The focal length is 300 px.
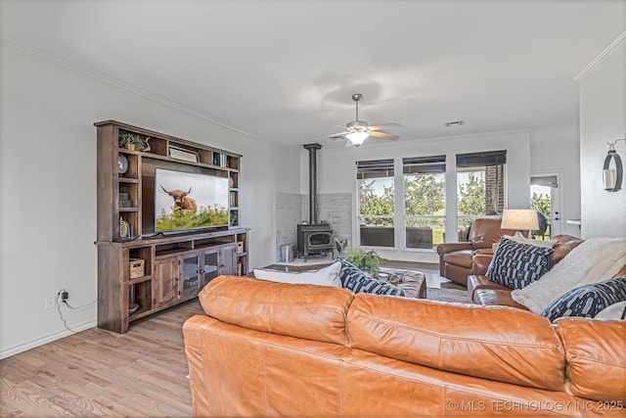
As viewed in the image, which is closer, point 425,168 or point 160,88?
point 160,88

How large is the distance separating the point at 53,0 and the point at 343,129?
13.9 ft

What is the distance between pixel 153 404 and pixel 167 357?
0.60m

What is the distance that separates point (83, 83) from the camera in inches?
119

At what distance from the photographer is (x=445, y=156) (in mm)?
6176

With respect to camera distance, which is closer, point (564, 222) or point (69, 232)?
point (69, 232)

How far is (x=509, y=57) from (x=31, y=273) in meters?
4.74

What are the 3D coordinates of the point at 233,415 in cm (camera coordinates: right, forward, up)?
(-35, 132, -91)

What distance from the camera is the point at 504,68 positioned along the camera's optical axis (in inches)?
119

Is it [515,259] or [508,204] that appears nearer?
[515,259]

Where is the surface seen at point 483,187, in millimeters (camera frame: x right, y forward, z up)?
(3397, 5945, 428)

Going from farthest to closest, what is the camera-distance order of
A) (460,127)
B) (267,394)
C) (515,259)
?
1. (460,127)
2. (515,259)
3. (267,394)

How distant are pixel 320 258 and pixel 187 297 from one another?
3490 mm

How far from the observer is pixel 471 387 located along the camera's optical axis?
0.91 metres

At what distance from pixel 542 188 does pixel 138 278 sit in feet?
24.2

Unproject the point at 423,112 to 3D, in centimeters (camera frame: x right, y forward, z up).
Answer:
(162, 441, 143)

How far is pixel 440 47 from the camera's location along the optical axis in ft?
8.57

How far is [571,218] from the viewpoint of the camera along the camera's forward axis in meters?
6.02

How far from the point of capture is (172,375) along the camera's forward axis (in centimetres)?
213

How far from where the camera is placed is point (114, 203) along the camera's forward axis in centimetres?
292

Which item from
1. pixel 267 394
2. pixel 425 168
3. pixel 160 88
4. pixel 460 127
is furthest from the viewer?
pixel 425 168

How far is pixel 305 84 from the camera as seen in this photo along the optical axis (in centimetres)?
337

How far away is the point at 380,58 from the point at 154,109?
280 cm
